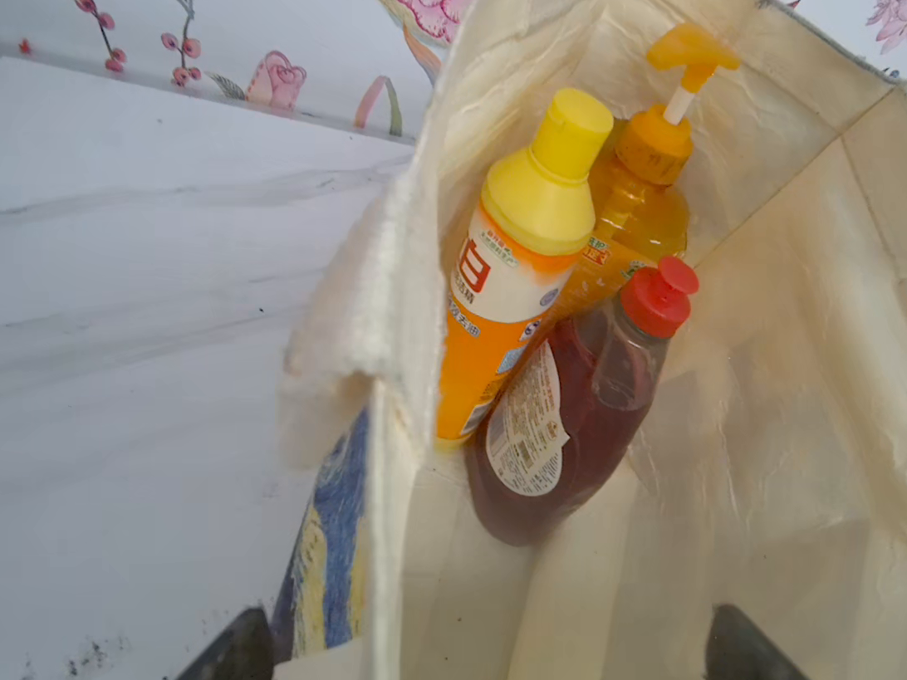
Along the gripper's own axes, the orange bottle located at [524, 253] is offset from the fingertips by 14 millimetres right, 4 millimetres up and 169 millimetres forward.
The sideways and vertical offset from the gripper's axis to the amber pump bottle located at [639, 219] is 74 millimetres right and 5 millimetres up.
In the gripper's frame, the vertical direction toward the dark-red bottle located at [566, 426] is down.
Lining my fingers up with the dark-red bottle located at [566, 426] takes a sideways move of 36 millimetres right.
